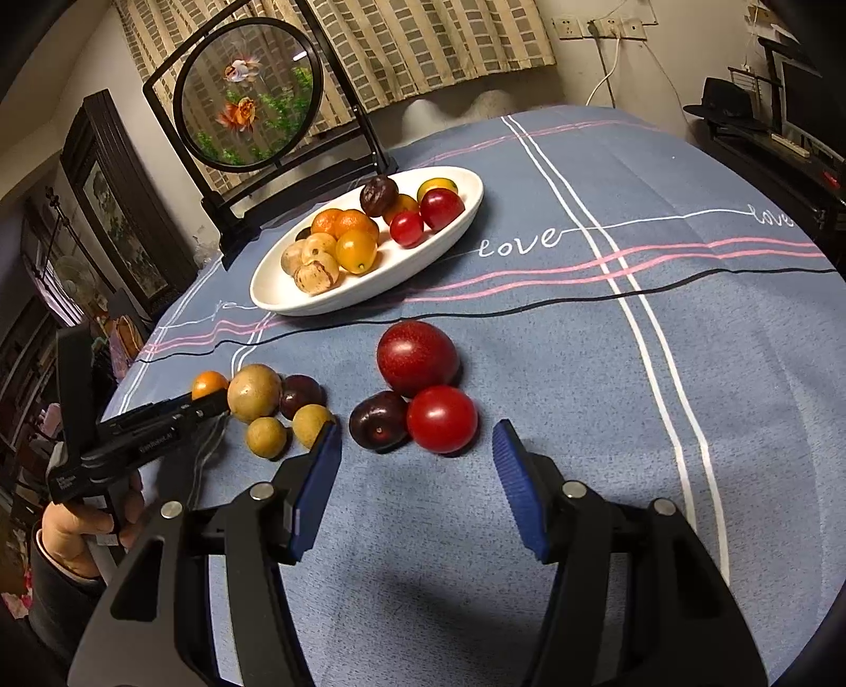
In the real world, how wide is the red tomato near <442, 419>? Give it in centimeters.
3.1cm
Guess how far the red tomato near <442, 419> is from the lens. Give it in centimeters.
13.5cm
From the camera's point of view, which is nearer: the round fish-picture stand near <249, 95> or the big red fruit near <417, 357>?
the big red fruit
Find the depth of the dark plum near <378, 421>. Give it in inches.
6.0in
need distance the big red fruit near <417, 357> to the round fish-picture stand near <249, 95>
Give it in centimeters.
55.1cm
